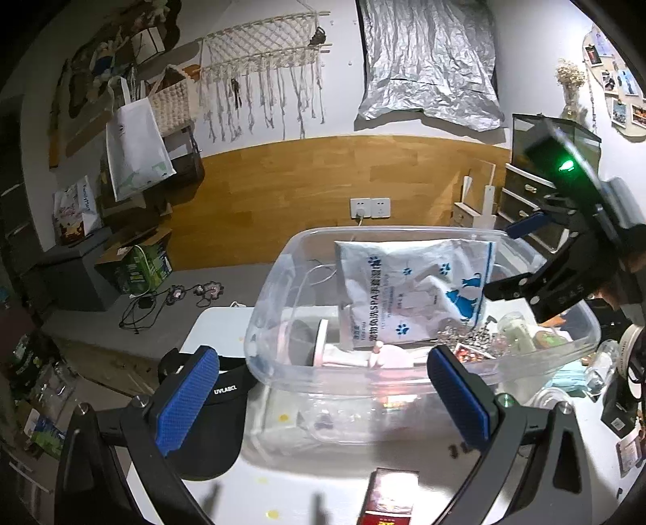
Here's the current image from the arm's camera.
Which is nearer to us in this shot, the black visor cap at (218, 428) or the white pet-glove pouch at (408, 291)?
black visor cap

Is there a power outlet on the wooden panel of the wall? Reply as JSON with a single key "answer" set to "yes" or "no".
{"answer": "yes"}

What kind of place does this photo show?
A cluttered indoor room

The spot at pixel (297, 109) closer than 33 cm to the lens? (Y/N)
N

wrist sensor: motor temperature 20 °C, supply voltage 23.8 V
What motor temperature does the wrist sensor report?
20 °C

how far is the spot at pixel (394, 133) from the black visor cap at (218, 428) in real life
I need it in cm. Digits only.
104.4

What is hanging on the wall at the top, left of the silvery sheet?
It is a knotted, fringed macrame-style wall hanging.

